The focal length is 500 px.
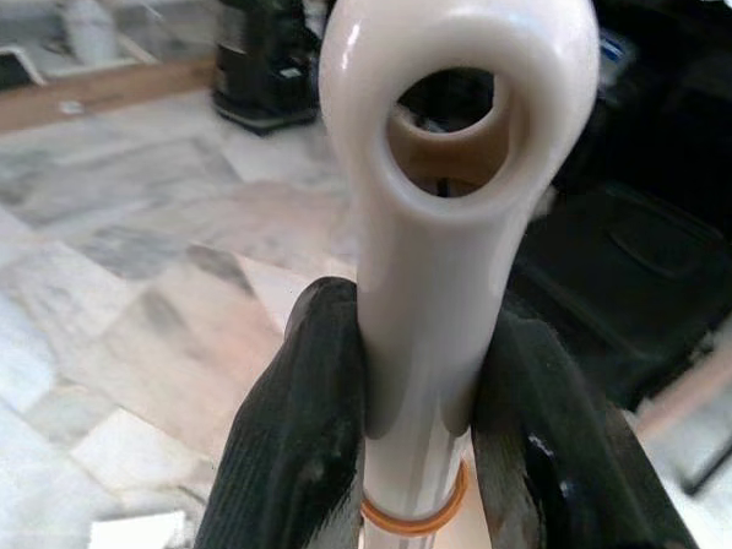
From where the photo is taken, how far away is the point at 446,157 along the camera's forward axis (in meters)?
0.06

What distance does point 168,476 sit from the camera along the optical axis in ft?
2.65

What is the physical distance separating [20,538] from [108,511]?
113 millimetres

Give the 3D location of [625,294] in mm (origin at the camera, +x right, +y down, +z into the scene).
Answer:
(466, 36, 885)

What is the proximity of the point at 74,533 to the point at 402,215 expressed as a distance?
892mm

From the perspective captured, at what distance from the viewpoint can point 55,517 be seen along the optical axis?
0.75 metres

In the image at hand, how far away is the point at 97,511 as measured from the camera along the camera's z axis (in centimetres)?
76.2

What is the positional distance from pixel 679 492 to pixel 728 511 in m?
0.08

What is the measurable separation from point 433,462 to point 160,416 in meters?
0.89

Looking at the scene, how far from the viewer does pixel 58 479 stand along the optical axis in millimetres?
788

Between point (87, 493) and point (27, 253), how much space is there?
57.6 cm

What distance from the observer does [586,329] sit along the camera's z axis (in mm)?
859

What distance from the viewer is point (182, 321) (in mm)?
1008

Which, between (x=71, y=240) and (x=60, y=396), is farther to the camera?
(x=71, y=240)

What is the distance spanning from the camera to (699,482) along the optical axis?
2.981ft

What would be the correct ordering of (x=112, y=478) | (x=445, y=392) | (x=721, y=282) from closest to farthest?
(x=445, y=392)
(x=112, y=478)
(x=721, y=282)

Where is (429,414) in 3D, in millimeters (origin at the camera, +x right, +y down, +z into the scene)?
(11, 23, 83)

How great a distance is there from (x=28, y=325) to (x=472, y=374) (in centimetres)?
110.1

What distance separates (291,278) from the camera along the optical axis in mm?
1129

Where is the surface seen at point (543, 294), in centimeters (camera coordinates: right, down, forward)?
(32.4, 3.7, 90.3)

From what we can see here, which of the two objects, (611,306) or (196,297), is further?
(196,297)

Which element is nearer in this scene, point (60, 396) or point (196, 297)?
point (60, 396)

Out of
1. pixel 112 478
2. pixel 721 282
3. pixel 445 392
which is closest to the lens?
pixel 445 392
